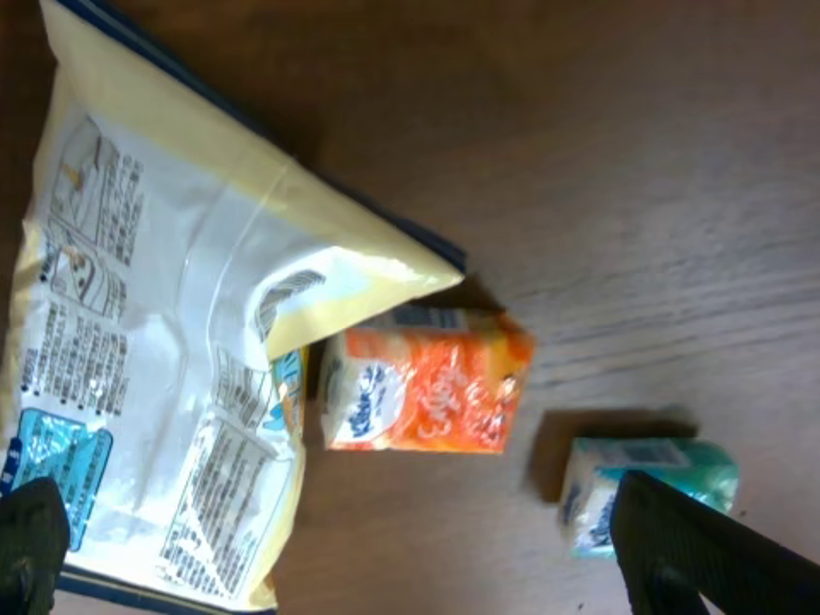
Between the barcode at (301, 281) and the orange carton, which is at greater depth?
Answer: the orange carton
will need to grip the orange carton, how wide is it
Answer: approximately 76 millimeters
